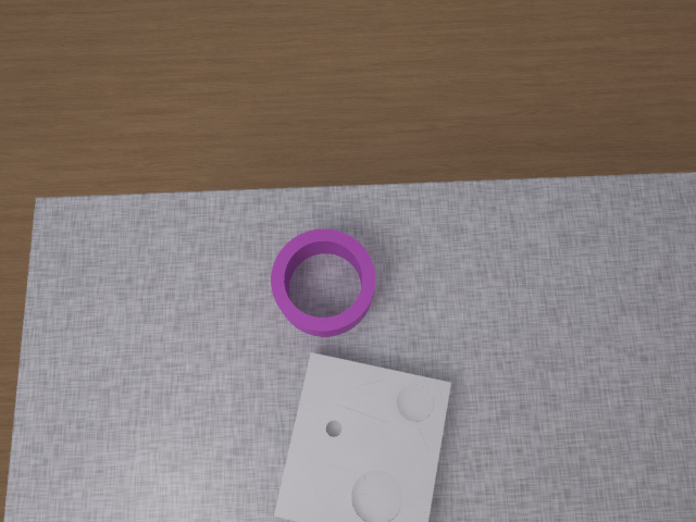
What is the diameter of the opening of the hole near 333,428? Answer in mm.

About 15 millimeters.

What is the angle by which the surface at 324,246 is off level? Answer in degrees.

About 89°.

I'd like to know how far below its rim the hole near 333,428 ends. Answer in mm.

About 10 millimeters.

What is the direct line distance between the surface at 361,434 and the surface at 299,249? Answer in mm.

About 186 millimeters.

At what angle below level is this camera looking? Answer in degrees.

About 76°.

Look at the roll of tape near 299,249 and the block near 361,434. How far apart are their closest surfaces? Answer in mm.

About 19 millimeters.

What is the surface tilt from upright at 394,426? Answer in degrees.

About 90°.

